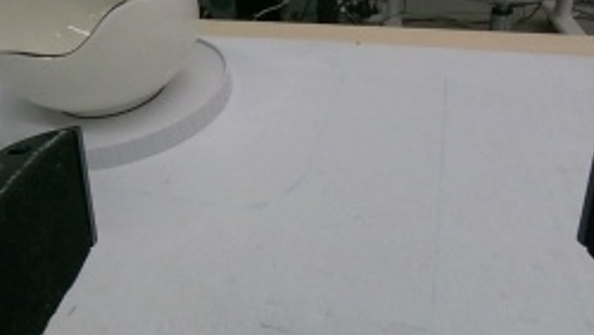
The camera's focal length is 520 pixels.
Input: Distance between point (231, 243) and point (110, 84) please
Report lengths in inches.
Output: Between point (231, 243) and point (110, 84), the distance is 4.6 inches.
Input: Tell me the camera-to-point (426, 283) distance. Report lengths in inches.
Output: Point (426, 283) has a depth from the camera of 8.7 inches.
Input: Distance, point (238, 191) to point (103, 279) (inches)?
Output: Measured point to point, point (238, 191) and point (103, 279) are 3.1 inches apart.
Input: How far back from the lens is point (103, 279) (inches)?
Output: The camera sees point (103, 279) at a depth of 9.3 inches.
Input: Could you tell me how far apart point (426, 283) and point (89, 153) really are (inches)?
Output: distance from point (426, 283) to point (89, 153) is roughly 7.9 inches
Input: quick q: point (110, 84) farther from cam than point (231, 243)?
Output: yes
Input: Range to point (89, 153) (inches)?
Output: In this image, the depth of point (89, 153) is roughly 11.7 inches.
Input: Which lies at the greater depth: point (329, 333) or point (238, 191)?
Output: Comparing point (238, 191) and point (329, 333), the more distant object is point (238, 191).
